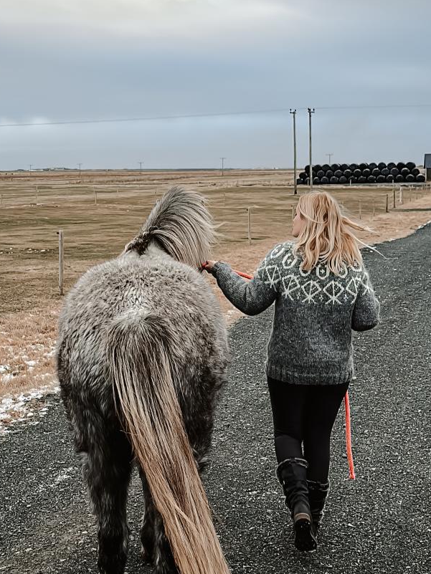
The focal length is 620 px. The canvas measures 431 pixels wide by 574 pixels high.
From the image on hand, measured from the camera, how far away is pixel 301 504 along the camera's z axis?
3778 mm

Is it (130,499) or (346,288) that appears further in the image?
(130,499)

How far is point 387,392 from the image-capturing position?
698 centimetres

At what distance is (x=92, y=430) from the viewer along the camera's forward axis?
10.1ft

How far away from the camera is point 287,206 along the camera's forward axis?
4669cm

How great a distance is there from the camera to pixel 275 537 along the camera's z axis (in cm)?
411

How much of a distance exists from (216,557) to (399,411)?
4.04m

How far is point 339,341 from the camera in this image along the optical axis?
387 cm

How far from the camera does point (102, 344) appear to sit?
2980 millimetres

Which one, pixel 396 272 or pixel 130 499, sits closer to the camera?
pixel 130 499

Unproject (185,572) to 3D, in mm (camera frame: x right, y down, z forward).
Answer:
(-135, 1268, 2751)

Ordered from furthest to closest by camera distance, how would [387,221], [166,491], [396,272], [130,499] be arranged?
[387,221] → [396,272] → [130,499] → [166,491]

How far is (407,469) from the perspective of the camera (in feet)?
16.7

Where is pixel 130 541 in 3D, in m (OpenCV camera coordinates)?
(-0.57, 1.69, 4.10)

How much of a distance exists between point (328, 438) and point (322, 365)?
51 centimetres

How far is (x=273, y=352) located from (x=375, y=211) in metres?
37.0

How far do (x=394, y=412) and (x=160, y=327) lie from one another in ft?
13.7

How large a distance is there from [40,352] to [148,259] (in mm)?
5455

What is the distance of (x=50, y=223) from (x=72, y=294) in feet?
104

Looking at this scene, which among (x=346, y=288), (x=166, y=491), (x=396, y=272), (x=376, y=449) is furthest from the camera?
(x=396, y=272)

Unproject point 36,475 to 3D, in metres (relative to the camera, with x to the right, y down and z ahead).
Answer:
(-1.45, 1.53, 4.97)

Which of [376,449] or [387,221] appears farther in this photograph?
[387,221]

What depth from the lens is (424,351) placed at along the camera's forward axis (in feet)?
28.0
